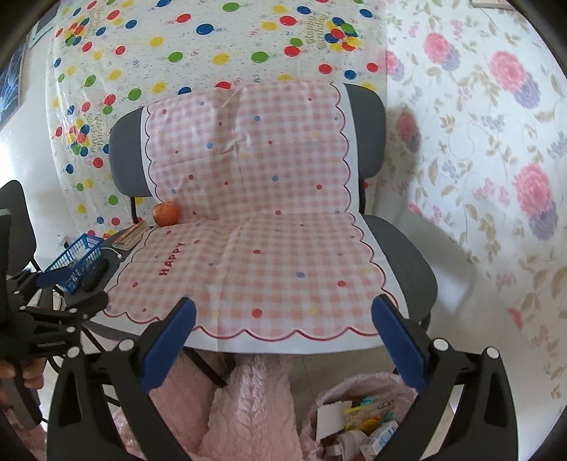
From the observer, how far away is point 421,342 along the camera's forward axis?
6.8 centimetres

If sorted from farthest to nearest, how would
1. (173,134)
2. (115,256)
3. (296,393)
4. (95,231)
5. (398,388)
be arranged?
(95,231)
(296,393)
(173,134)
(115,256)
(398,388)

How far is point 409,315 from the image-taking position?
0.956 feet

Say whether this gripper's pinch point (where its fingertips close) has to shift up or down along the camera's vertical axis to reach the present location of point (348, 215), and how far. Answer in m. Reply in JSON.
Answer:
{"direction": "up", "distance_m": 0.101}

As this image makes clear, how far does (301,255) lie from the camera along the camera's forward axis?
425mm

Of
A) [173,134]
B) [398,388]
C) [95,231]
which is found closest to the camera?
[398,388]

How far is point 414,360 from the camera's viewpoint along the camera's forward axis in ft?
0.21

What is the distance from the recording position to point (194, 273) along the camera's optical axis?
370mm

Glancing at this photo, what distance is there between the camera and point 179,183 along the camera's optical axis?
20.94 inches

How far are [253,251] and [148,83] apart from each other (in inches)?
25.41

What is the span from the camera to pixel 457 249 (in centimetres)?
47.9

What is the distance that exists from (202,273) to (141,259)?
0.624 ft

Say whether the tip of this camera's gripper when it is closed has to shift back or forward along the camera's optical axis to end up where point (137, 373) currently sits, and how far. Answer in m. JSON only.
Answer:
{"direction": "back", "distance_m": 0.075}

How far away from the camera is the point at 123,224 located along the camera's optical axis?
2.410 ft

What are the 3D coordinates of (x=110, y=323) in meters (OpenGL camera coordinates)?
(-0.312, -0.153, -0.284)

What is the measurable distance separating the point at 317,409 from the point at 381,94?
969 mm

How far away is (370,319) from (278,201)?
1.274 ft

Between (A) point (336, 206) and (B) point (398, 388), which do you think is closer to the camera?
(B) point (398, 388)

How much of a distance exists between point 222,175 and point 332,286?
381 mm

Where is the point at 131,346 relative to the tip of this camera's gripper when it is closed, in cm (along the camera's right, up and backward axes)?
(-6.0, -0.5, 6.7)

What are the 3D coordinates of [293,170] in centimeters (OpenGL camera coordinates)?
(2.7, 17.4, -53.3)

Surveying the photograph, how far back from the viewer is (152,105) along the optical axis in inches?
18.03

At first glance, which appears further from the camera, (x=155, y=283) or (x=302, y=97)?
(x=302, y=97)

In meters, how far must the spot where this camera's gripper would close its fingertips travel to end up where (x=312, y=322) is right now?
0.20

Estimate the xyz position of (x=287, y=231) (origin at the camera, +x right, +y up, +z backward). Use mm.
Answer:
(11, 19, -498)

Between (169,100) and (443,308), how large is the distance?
103.5 cm

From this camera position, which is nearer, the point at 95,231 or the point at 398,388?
the point at 398,388
